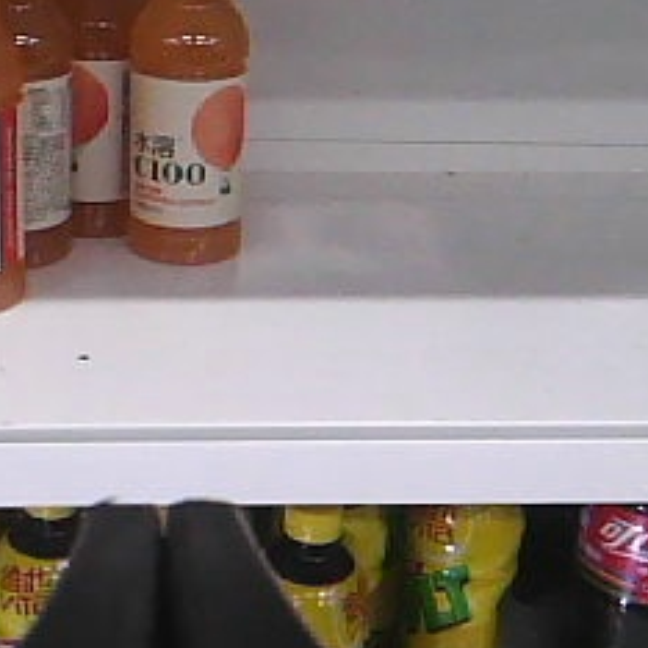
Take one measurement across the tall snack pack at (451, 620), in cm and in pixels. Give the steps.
Real size ≈ 5.7 cm
Opposite edges: (401, 615), (497, 625)
Size in pixels = √((497 − 401)² + (625 − 615)²) = 97 px
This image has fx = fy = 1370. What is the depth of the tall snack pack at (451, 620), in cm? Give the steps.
Distance = focal length × real size / size in pixels = 1370 × 5.7 / 97 = 80.5 cm
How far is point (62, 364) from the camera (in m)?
0.64
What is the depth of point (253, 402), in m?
0.61
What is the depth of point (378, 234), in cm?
79.8
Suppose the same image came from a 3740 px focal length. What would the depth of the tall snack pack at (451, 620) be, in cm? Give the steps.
Distance = focal length × real size / size in pixels = 3740 × 5.7 / 97 = 219.8 cm
